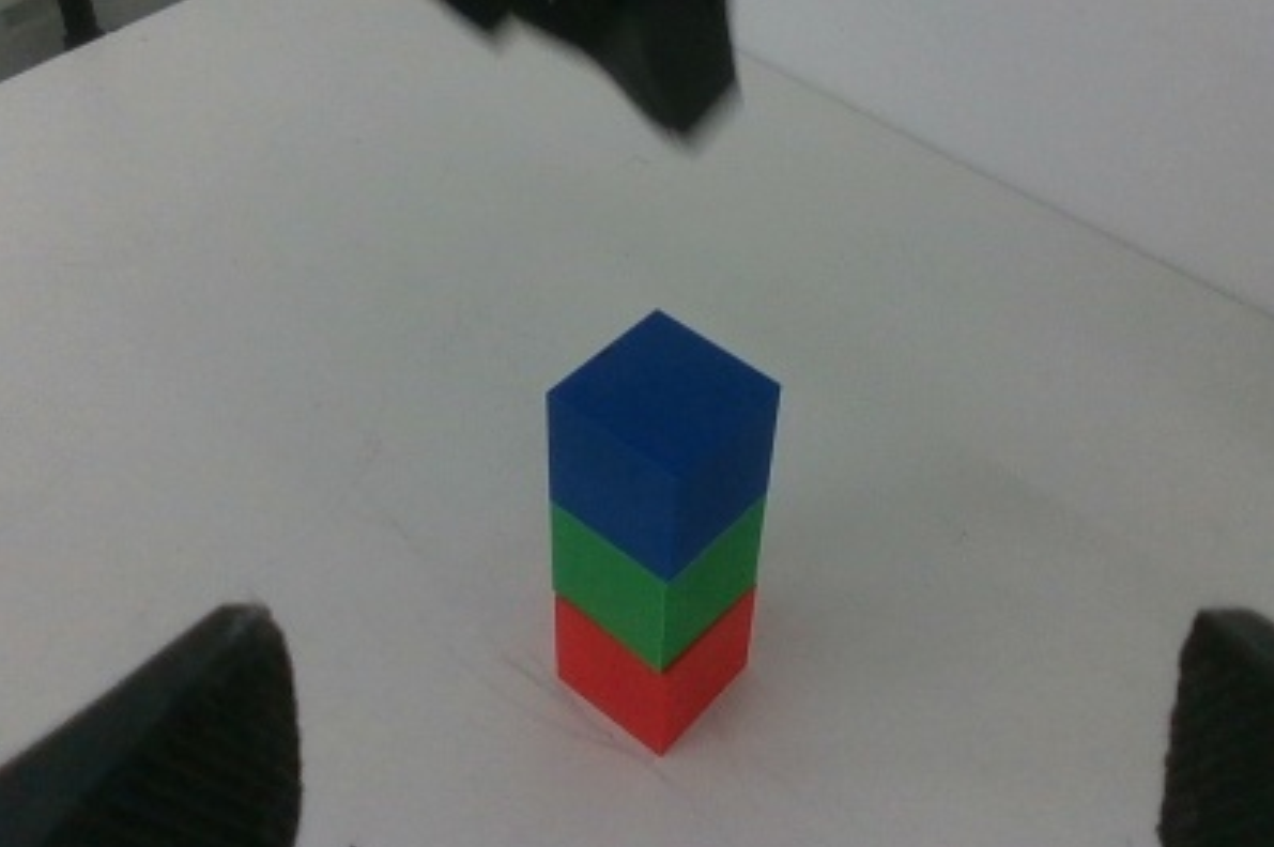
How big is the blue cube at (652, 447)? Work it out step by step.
Real size ≈ 6.9 cm
Edge pixels: (594, 531), (721, 350)
Size in pixels = √((721 − 594)² + (531 − 350)²) = 221 px
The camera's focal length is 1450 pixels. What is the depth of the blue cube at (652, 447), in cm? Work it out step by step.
Depth = focal length × real size / size in pixels = 1450 × 6.9 / 221 = 45.3 cm
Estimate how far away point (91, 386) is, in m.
0.617
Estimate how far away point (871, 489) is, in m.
0.602
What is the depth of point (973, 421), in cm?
63.3
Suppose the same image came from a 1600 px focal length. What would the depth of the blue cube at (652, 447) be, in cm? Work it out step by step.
Depth = focal length × real size / size in pixels = 1600 × 6.9 / 221 = 50.0 cm
